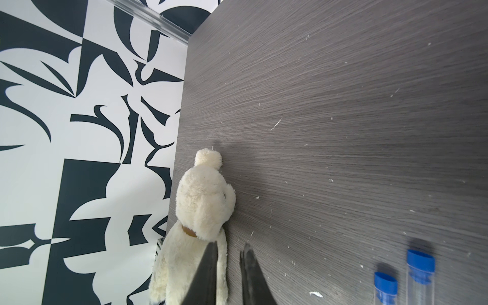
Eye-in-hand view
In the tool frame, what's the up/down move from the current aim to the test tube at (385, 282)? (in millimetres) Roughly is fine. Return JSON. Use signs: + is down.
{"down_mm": 74}

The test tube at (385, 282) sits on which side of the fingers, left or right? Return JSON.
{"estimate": "right"}

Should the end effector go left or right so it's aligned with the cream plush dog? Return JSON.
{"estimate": "left"}

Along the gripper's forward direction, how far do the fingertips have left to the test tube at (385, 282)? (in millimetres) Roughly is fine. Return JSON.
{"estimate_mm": 26}

